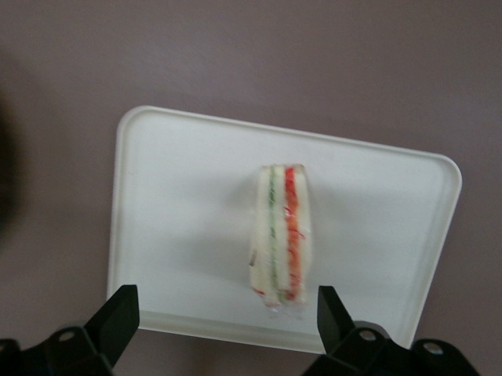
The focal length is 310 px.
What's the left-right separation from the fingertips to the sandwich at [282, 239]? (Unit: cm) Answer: 4.5 cm to the right
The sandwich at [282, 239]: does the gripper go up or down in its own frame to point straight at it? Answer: down
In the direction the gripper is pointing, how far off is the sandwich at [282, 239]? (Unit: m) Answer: about 0.166 m
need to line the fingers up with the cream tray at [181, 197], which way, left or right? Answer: left
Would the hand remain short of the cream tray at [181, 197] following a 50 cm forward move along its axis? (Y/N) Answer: N
